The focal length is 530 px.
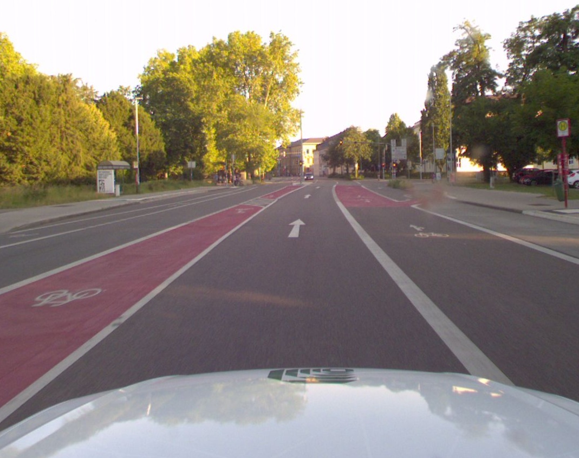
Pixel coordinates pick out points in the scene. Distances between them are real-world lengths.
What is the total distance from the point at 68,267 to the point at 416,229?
8.45 metres

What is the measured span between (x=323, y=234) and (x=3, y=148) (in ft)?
213

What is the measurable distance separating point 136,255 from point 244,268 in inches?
110

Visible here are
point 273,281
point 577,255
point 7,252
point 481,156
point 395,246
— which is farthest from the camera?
point 481,156

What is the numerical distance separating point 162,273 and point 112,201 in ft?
91.4

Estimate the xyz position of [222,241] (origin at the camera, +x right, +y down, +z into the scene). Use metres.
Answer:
(-1.45, 0.23, 11.70)

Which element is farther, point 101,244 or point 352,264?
point 101,244

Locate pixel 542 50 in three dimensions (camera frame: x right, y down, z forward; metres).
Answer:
(21.24, -14.75, 42.00)

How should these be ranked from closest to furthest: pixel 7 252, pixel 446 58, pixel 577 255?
pixel 577 255 < pixel 7 252 < pixel 446 58

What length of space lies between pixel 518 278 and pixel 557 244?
373 cm

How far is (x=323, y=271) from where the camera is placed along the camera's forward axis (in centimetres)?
795

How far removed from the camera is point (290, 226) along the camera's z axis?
1441 cm

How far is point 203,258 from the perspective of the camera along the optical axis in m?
9.33

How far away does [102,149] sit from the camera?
75952 millimetres

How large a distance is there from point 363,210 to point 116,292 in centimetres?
1452

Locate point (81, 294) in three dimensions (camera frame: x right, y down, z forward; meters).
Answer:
(-2.63, 0.79, 6.90)

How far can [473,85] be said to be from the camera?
179 ft

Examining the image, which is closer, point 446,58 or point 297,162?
point 446,58

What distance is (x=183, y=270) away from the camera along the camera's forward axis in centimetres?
829

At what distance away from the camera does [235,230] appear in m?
13.7

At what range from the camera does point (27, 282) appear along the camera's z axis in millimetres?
7899

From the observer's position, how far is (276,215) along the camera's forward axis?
18406 millimetres

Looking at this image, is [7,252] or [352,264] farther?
[7,252]
